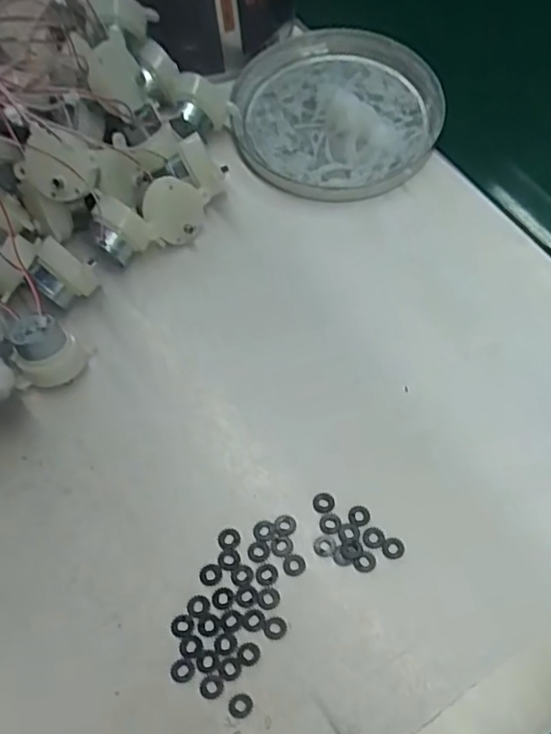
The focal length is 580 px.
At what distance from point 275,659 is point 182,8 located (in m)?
0.373

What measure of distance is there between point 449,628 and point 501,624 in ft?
0.079

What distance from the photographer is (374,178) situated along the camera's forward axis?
38.4cm

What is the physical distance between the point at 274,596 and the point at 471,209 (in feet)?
0.826

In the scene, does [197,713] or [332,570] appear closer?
[197,713]

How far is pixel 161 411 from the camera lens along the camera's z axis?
315 mm

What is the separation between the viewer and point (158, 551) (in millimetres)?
268

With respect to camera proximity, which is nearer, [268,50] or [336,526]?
[336,526]

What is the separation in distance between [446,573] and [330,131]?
283 mm

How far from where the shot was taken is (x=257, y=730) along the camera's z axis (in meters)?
0.222

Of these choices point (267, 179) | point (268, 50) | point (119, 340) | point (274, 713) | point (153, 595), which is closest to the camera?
point (274, 713)

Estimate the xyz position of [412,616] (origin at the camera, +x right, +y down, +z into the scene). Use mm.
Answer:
(63, 115, 244)

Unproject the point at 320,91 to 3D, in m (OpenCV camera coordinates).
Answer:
(0.033, -0.169, 0.428)

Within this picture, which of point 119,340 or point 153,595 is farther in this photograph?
point 119,340

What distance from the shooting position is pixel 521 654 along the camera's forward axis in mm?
231

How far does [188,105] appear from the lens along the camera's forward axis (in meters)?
0.384

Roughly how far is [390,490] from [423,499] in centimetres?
1.7

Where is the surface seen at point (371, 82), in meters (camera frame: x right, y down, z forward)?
(0.066, -0.174, 0.426)

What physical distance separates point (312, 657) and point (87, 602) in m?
0.106

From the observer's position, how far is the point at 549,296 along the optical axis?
332 mm

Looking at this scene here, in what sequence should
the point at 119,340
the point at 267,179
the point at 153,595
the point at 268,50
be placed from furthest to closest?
the point at 268,50 → the point at 267,179 → the point at 119,340 → the point at 153,595

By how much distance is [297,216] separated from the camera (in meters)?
0.379

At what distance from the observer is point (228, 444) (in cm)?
30.3
